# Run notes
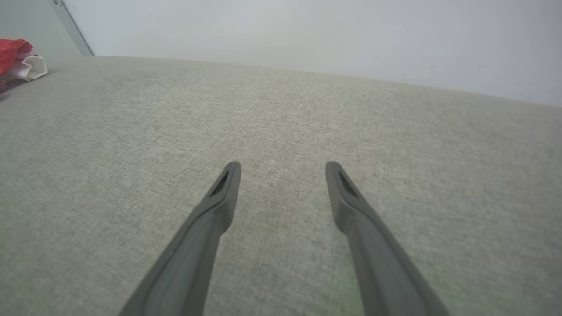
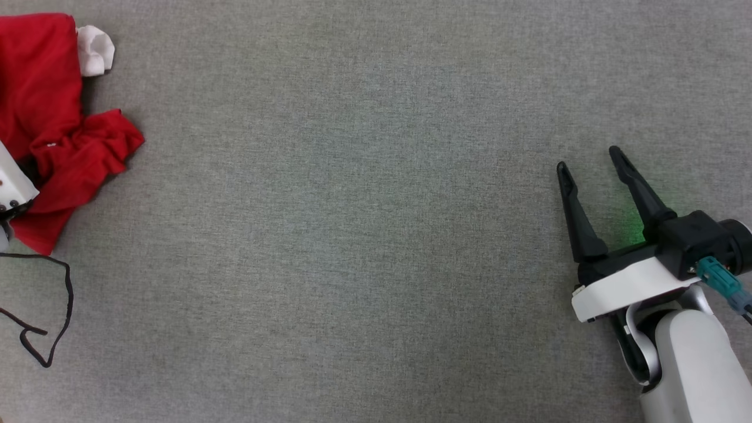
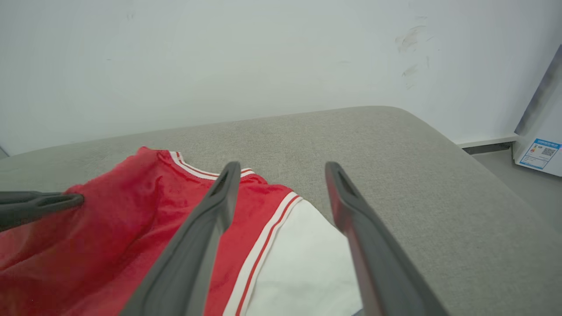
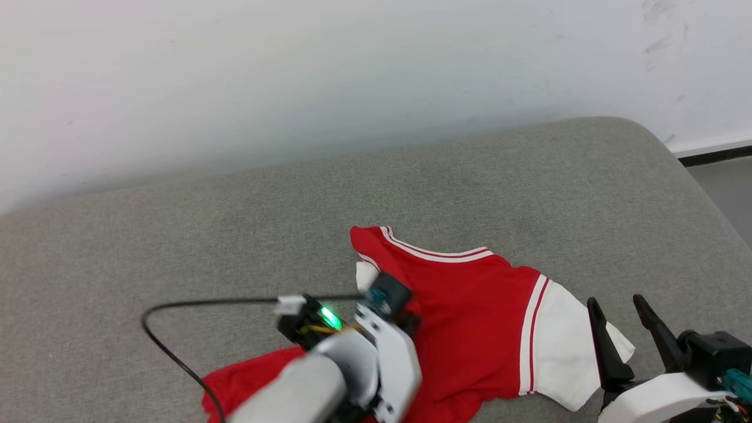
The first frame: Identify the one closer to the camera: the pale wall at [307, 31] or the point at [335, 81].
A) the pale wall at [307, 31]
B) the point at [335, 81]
B
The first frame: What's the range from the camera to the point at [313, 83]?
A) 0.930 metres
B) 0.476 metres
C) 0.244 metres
C
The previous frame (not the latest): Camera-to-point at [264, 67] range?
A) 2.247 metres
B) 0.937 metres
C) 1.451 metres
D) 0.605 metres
D
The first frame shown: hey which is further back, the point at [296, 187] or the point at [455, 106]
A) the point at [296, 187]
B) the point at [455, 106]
B
